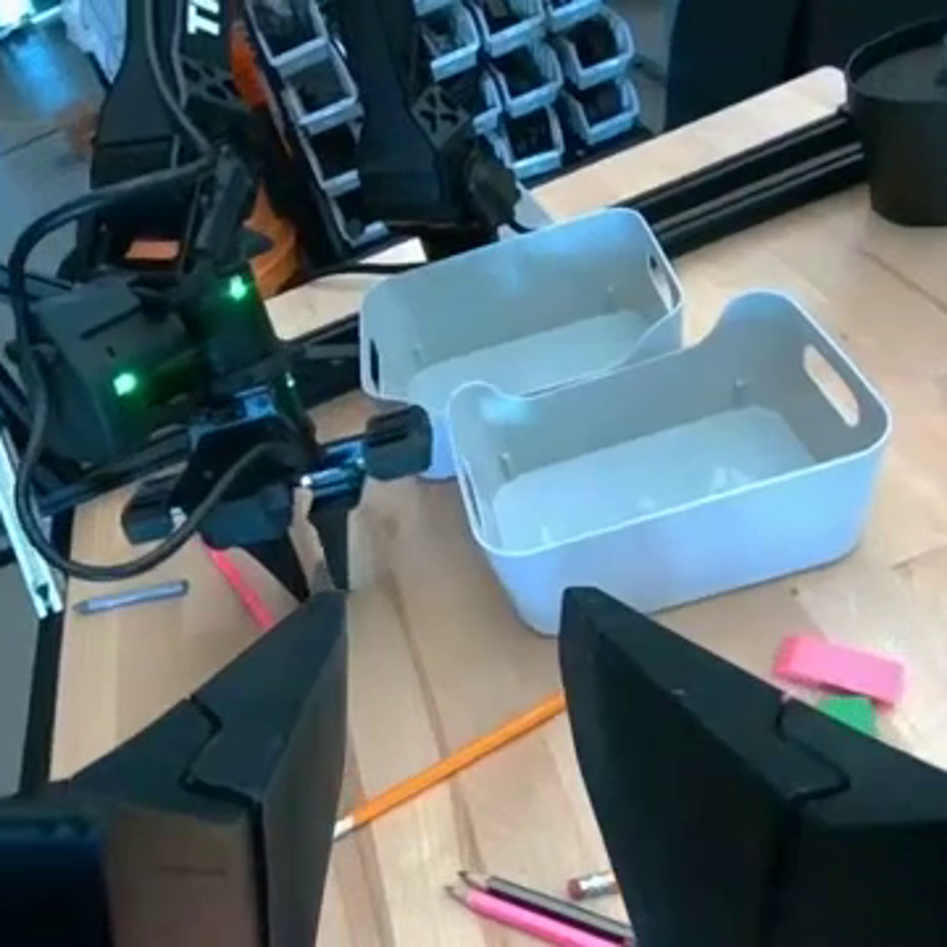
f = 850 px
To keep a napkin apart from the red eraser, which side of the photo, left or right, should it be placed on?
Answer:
Left.
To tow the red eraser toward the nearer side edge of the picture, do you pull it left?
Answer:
No.
